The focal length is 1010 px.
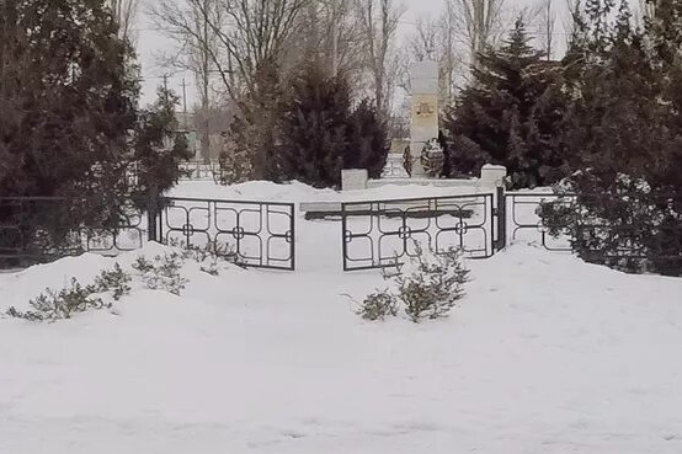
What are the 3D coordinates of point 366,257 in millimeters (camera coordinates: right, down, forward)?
(328, 376, 12590)

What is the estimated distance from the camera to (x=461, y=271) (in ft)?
26.6

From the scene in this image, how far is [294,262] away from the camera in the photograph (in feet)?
39.2

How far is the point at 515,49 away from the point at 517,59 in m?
0.43

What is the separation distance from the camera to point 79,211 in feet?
39.1

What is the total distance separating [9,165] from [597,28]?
6.78 metres

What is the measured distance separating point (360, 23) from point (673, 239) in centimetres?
4141

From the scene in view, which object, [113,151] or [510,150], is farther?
[510,150]

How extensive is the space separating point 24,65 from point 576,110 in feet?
20.6

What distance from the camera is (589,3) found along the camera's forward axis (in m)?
11.9

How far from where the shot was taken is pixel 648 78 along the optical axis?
34.6 ft

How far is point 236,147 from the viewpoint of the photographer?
1169 inches

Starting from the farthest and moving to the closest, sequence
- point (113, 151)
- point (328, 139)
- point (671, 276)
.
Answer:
point (328, 139) → point (113, 151) → point (671, 276)

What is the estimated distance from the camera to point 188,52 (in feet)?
142

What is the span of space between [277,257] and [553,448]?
27.3 feet

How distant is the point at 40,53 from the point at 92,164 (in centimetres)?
140

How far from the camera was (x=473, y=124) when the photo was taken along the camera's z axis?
28.6m

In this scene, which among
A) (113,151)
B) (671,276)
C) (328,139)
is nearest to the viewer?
(671,276)

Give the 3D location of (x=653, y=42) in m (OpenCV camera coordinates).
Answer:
(3.49, -2.07, 10.95)

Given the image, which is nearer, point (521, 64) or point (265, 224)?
point (265, 224)

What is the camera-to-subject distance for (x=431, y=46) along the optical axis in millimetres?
59596

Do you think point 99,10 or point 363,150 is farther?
point 363,150

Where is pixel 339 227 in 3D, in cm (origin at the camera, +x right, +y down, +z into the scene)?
(-1, -1, 1660)
